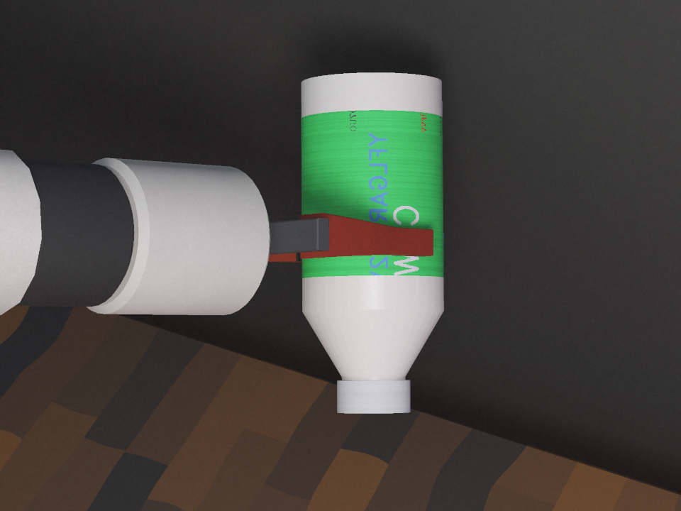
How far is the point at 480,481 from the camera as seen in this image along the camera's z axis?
95.5 cm

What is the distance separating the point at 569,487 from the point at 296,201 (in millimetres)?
202

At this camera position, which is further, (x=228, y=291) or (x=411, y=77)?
(x=411, y=77)

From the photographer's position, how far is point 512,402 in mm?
1050

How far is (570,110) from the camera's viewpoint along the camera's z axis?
83.1 cm

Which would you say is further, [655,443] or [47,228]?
[655,443]

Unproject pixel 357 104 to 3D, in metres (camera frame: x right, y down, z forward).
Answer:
(0.007, -0.060, 0.785)

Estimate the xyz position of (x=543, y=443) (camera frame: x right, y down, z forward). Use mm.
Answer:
(110, 101, 1066)

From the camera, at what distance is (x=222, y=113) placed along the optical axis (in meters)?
0.978

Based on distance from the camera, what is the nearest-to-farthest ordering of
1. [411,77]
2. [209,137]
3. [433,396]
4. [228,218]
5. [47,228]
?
[47,228] < [228,218] < [411,77] < [209,137] < [433,396]

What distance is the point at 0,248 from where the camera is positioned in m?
0.664

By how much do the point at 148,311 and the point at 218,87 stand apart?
0.833ft

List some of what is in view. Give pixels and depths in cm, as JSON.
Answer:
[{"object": "bottle", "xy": [383, 182], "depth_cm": 78.3}]

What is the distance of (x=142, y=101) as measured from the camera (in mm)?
1009

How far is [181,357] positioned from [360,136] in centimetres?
30.6

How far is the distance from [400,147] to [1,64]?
344 mm

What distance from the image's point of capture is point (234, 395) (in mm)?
1030

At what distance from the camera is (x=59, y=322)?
1097 mm
